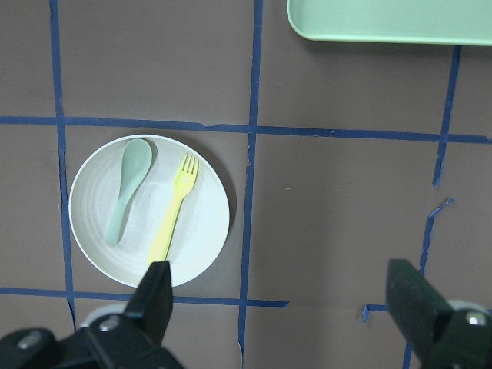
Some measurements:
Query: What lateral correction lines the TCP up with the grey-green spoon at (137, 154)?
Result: left: 15.9 cm
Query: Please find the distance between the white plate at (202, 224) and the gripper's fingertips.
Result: 32.2 cm
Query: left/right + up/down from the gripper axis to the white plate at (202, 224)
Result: left: 8.4 cm / down: 8.0 cm
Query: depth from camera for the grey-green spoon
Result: 44.2 cm
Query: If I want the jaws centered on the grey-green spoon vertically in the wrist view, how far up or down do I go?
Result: up: 1.5 cm
